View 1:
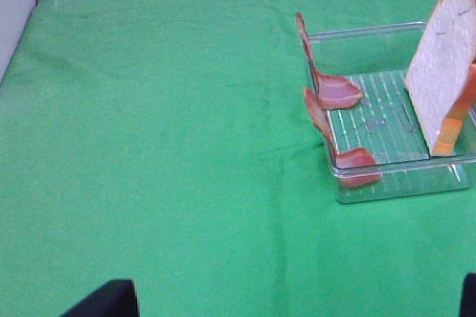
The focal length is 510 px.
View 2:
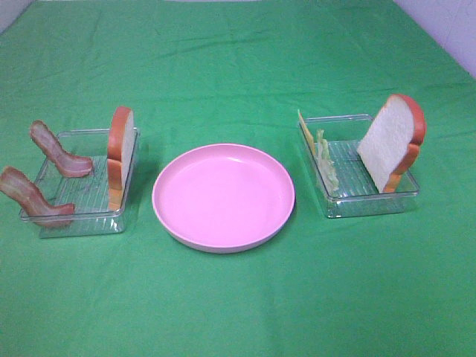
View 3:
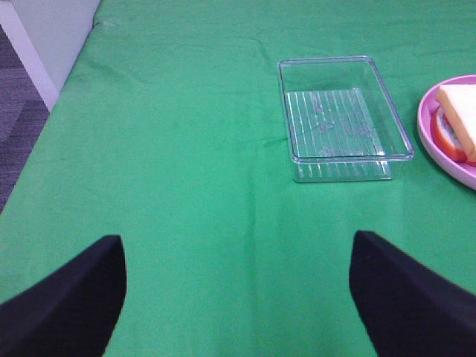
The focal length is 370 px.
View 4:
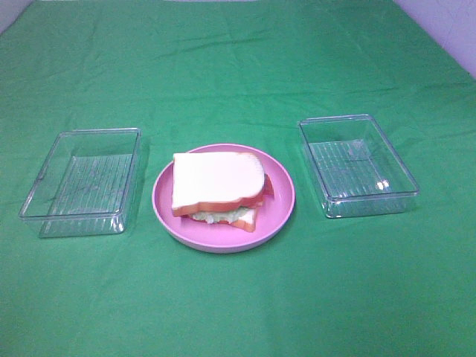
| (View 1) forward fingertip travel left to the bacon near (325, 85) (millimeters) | 437 |
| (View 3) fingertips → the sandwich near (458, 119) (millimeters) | 418 |
